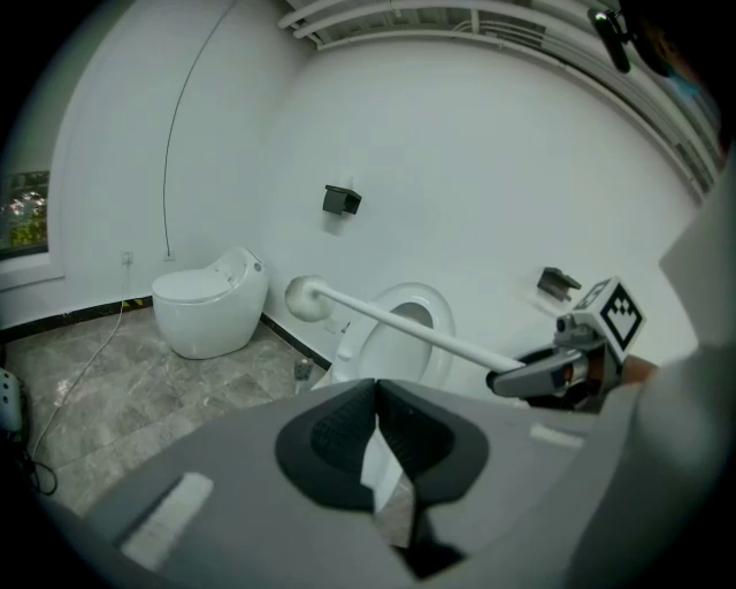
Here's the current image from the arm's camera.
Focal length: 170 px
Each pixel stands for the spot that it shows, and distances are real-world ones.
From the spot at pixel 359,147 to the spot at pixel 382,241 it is 57.5 centimetres.
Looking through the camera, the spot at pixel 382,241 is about 87.3 centimetres away.
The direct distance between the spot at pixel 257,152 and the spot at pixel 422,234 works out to 153.9 centimetres.
